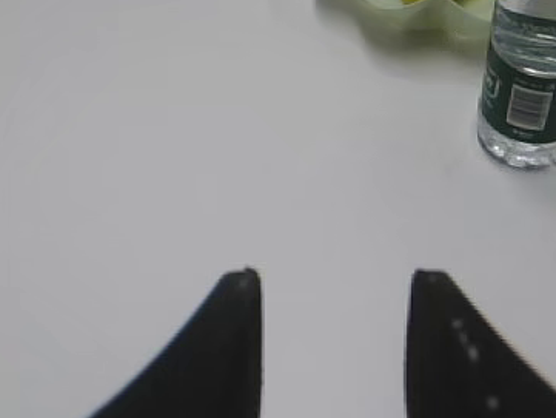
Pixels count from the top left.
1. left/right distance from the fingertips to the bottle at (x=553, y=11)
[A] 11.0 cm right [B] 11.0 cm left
[A]
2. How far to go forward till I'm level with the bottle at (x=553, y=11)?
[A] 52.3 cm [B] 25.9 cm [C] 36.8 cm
[B]
